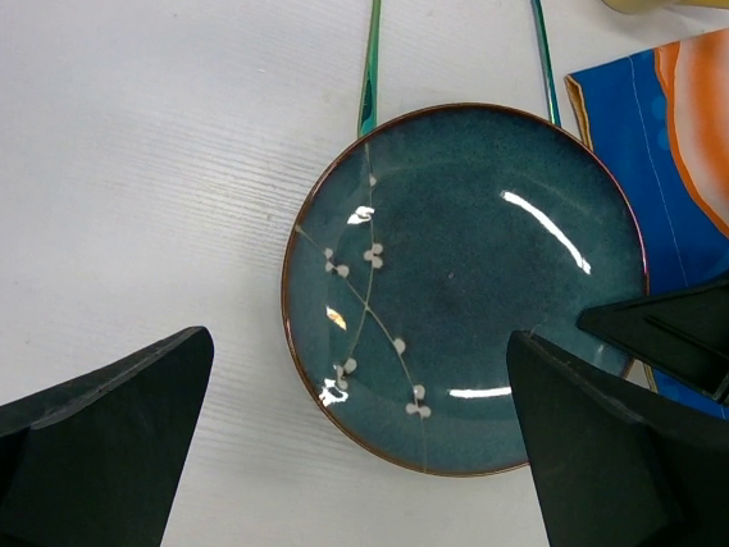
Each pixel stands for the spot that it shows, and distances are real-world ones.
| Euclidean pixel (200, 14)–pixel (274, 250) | 6 inches |
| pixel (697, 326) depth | 10 inches |
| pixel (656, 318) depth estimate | 11 inches |
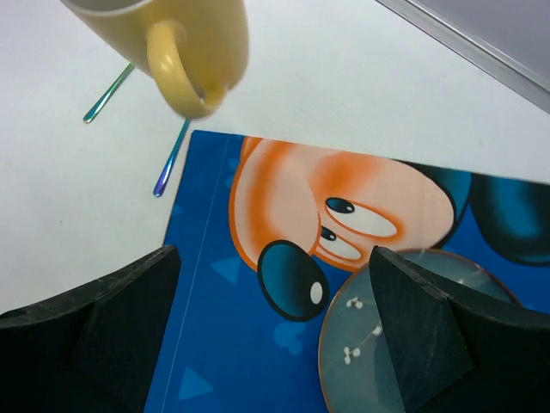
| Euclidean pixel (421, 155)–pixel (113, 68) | 16 inches |
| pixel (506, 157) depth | 16 inches |
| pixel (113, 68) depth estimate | 18 inches |
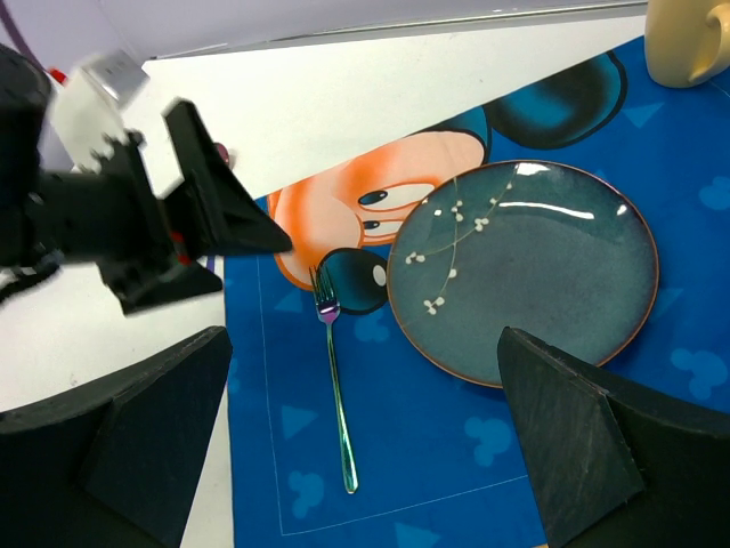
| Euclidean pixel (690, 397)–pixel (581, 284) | 4 inches |
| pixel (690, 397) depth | 12 inches |
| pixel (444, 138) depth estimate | 19 inches |
